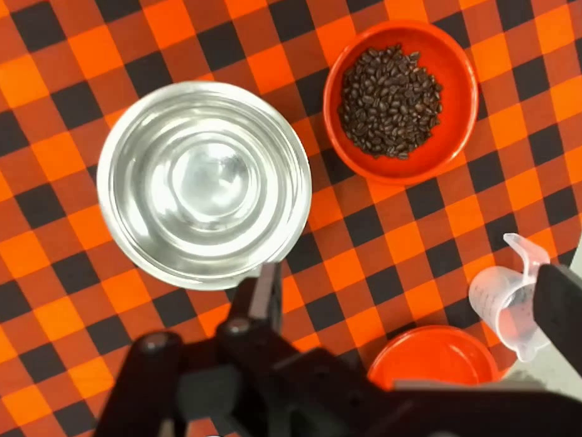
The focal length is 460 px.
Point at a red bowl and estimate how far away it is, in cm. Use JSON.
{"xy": [443, 57], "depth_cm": 48.1}
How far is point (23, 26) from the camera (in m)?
0.451
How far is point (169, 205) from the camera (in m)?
0.483
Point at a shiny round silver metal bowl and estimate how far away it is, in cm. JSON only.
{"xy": [203, 178], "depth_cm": 48.8}
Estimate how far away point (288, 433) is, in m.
0.095
